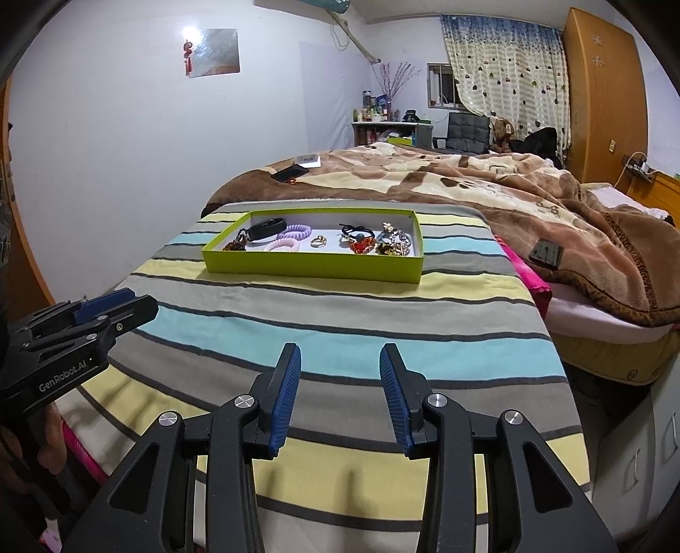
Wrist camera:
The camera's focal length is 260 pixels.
- What's the spatial distance between the point at [436, 265] and the point at [245, 151] (cm)?
- 177.2 centimeters
- Quick one: the point at [182, 362] nearer the lens than the point at [337, 301]? (yes/no)
- Yes
- distance camera the point at [346, 329]
In cm, please.
- 23.0 centimeters
